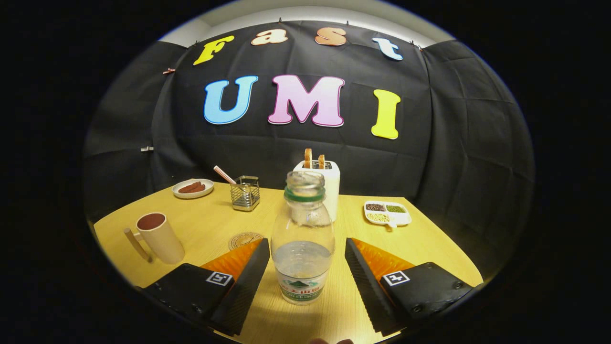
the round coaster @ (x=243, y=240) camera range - 312 mm
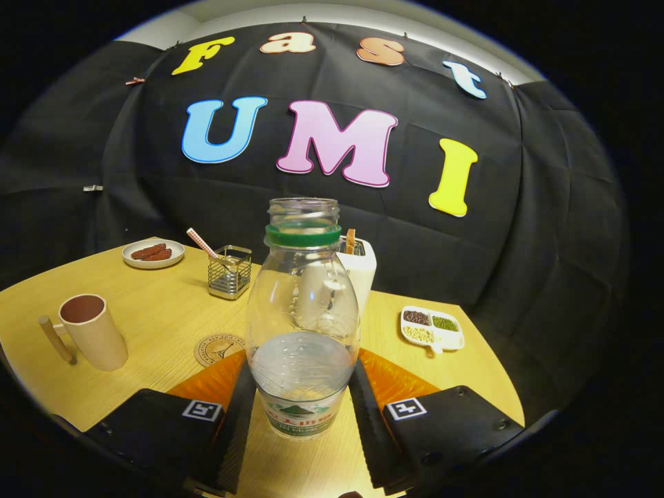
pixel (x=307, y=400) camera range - 92 mm
